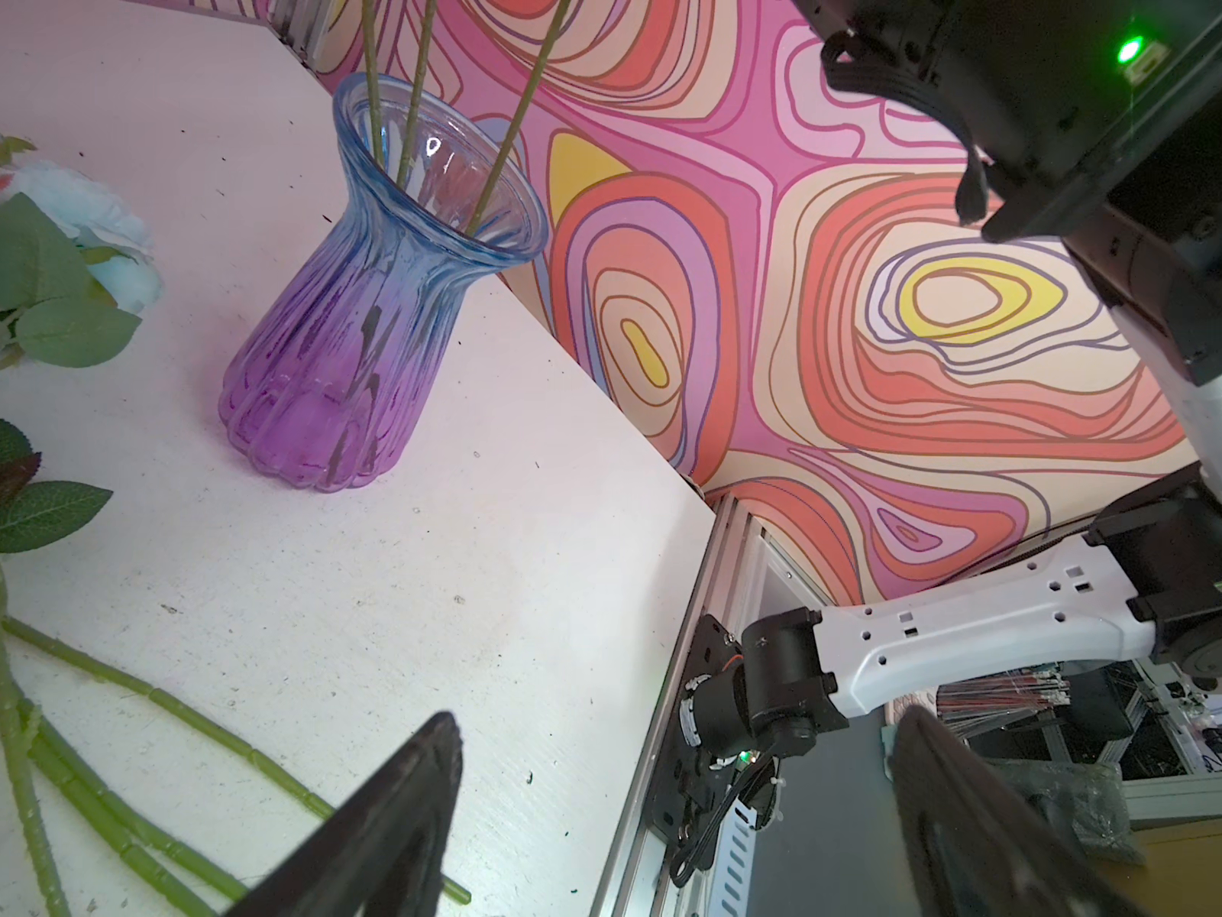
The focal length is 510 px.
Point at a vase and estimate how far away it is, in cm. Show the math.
Location: (330, 374)
Edges: (314, 488), (461, 114)
Apparent size = √((461 − 314)² + (488 − 114)²) = 402 px
True size ≈ 22.5 cm
Depth = focal length × true size / apparent size = 510 × 22.5 / 402 = 28.5 cm
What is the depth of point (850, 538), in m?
0.701
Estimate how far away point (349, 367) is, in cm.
28.1
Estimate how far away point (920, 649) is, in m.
0.343
